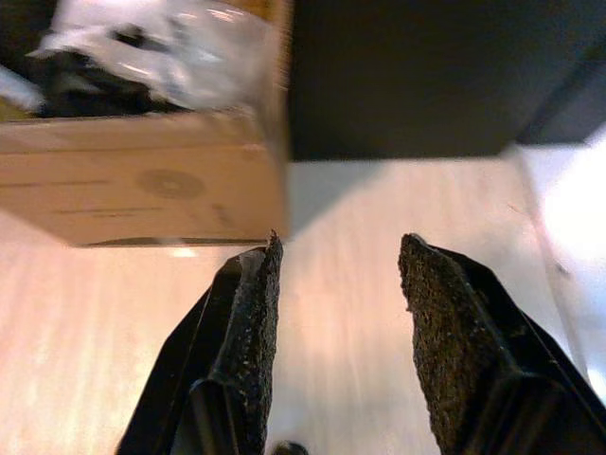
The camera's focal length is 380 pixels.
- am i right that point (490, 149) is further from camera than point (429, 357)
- Yep
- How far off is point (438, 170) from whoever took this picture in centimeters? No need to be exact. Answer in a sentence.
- From the lens, point (438, 170) is about 81 centimeters away.
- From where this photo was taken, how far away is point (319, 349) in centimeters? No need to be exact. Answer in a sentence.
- The z-distance from the camera to point (319, 349) is 67 centimeters.
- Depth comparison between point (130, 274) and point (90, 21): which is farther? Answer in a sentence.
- In terms of distance to the camera, between point (130, 274) and point (90, 21) the larger belongs to point (130, 274).
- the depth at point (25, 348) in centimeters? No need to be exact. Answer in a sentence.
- Looking through the camera, point (25, 348) is about 69 centimeters away.
